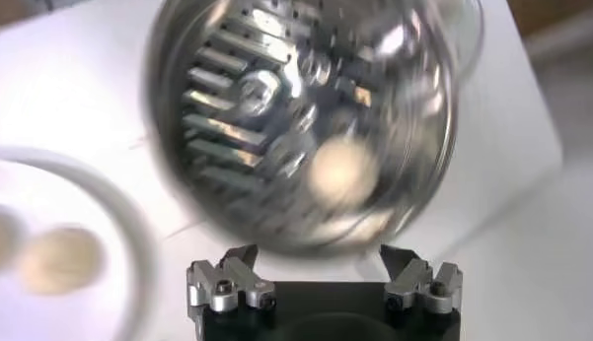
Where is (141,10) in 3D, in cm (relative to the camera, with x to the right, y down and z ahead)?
(-22.0, -22.7, 46.4)

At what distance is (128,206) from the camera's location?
0.442 metres

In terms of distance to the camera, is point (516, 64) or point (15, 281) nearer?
point (15, 281)

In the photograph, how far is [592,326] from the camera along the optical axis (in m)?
0.388

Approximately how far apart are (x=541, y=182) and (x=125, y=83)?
25.19 inches

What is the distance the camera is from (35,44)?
43.0 cm

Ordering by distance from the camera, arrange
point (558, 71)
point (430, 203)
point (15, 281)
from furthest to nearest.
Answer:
point (558, 71) > point (430, 203) > point (15, 281)

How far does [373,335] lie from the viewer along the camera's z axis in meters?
0.124

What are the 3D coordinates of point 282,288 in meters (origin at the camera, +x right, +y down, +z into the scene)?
(-0.007, 0.058, 0.158)

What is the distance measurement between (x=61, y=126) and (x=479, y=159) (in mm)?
675

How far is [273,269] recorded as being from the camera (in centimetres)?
49.3

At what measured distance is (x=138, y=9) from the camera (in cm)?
46.3

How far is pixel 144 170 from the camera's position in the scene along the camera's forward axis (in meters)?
0.455

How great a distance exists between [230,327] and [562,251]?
0.499 metres

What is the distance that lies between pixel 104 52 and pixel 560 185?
0.686 m

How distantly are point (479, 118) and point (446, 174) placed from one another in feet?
0.423

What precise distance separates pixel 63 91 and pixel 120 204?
0.551 ft

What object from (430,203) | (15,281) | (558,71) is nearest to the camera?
(15,281)

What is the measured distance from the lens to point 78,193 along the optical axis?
0.427 m

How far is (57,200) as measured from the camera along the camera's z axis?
42.2 centimetres

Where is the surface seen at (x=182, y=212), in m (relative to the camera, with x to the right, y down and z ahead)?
(-0.163, 0.060, 0.464)

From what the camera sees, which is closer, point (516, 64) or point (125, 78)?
point (125, 78)

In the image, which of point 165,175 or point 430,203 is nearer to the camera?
point 165,175
